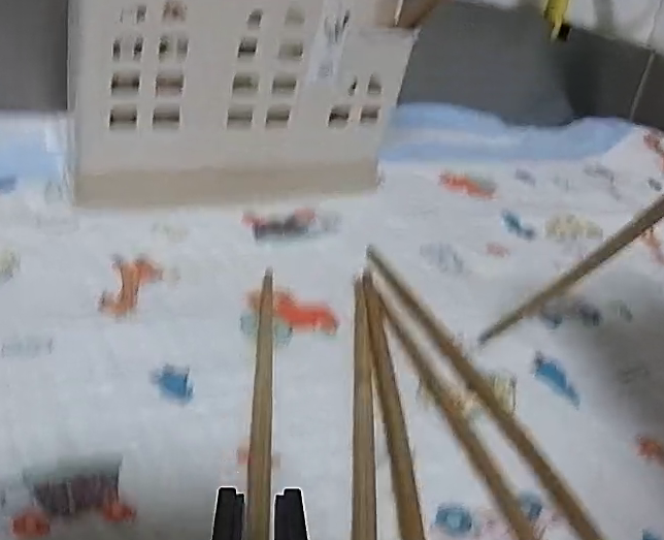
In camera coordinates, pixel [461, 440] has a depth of 24.4 cm.
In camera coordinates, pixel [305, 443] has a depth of 22.8 cm.
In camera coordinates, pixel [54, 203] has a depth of 32.5 cm.
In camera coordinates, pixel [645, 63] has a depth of 66.6 cm.
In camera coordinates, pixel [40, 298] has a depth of 26.0 cm.
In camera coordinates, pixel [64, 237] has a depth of 30.1 cm.
